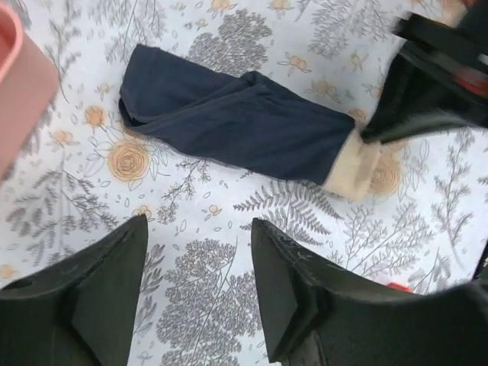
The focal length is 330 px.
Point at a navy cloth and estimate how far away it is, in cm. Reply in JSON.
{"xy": [232, 120], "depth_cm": 29.6}
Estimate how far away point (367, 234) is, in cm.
30.3
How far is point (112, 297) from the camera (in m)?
0.094
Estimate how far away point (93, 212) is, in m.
0.311
